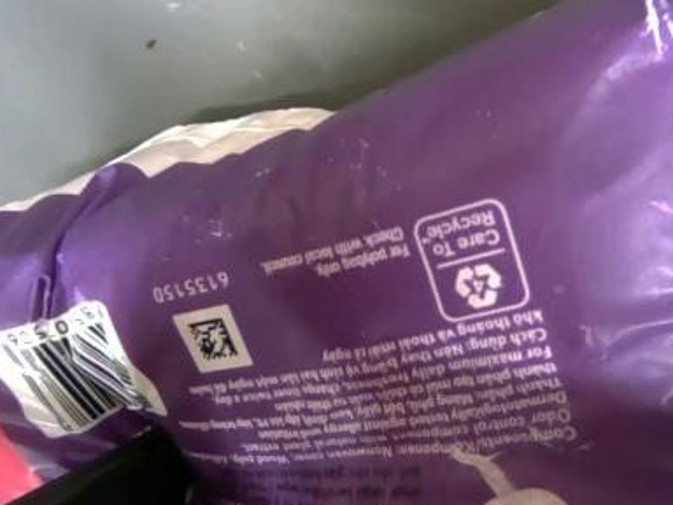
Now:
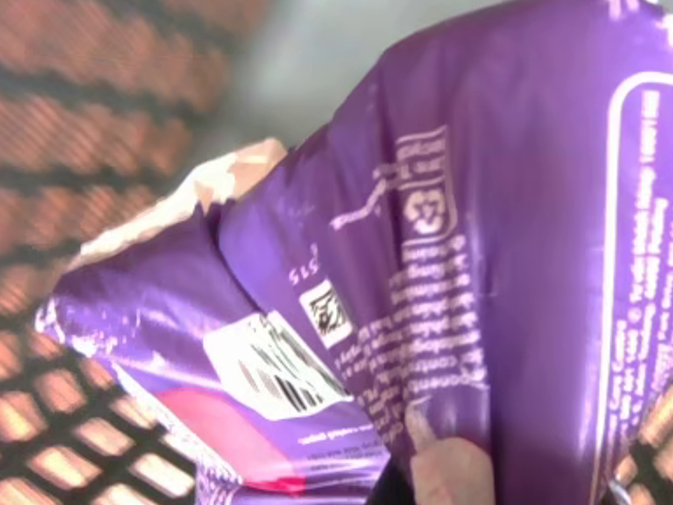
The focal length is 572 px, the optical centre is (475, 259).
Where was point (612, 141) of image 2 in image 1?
moved
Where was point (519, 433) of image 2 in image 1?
moved
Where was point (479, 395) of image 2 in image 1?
moved
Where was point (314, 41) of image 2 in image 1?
out of view
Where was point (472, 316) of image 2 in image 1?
moved
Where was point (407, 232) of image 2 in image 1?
moved
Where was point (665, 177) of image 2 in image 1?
moved
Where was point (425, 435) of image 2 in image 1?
moved
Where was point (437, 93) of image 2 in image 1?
moved
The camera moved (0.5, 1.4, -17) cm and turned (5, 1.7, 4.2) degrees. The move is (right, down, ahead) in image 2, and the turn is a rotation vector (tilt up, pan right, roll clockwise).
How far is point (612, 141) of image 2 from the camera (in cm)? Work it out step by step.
In image 1: it moved, so can't triangulate
Depth by eye ≈ 6.8 cm
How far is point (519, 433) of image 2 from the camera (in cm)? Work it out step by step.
In image 1: it moved, so can't triangulate
Depth by eye ≈ 6.9 cm
